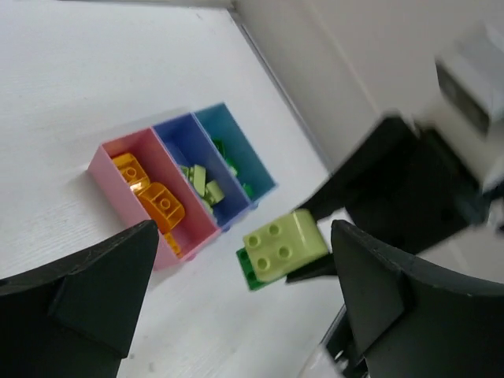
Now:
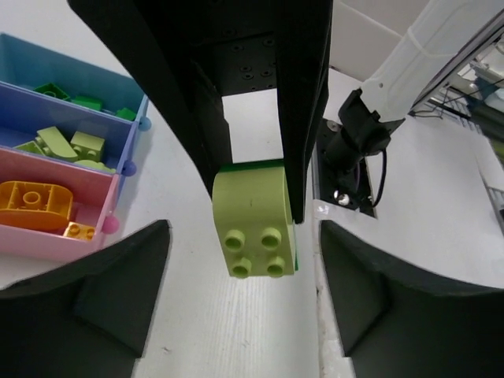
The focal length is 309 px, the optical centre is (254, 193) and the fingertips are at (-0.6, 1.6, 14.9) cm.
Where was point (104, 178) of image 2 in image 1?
[211, 225]
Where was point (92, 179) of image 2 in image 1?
[201, 217]
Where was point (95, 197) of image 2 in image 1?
[193, 229]
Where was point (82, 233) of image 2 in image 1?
[171, 244]
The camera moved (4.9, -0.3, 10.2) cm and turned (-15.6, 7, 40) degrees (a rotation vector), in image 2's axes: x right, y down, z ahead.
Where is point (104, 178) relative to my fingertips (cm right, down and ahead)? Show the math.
Match in image 1: (211, 225)
Lens distortion: small
Without the rotation = (211, 225) rotated by (15.6, -7, -40) degrees = (178, 180)
Parallax in x = 178 - 104 = 74 px
Pixels from centre = 178 - 254 = -76 px
Depth = (focal length · move right - pixels from centre · move ahead) / parallax = (309 · 4.9 - (-76) · 10.2) / 74 = (1514.1 - (-775.2)) / 74 = 2289.3 / 74 = 30.9 cm
Right of the camera = (x - centre x) · depth / focal length = (104 - 254) · 30.9 / 309 = -15.0 cm
Down from the camera = (y - centre y) · depth / focal length = (178 - 193) · 30.9 / 309 = -1.5 cm
Offset = (right, down, depth) - fingertips = (-15.0, -1.5, 30.9) - (-0.6, 1.6, 14.9) = (-14.4, -3.1, 16.0) cm
If I closed now, would that point be between the fingertips? no
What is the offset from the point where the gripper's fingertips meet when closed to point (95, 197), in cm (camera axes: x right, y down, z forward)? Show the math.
Match in image 1: (193, 229)
Lens distortion: small
Without the rotation = (193, 229) rotated by (15.6, -7, -40) degrees = (166, 195)
Parallax in x = 166 - 95 = 71 px
Pixels from centre = 166 - 254 = -88 px
Depth = (focal length · move right - pixels from centre · move ahead) / parallax = (309 · 4.9 - (-88) · 10.2) / 71 = (1514.1 - (-897.6)) / 71 = 2411.7 / 71 = 34.0 cm
Right of the camera ≈ -17.7 cm
Down from the camera ≈ 0.4 cm
Offset = (right, down, depth) - fingertips = (-17.7, 0.4, 34.0) - (-0.6, 1.6, 14.9) = (-17.1, -1.2, 19.1) cm
If I closed now, would that point be between the fingertips? no
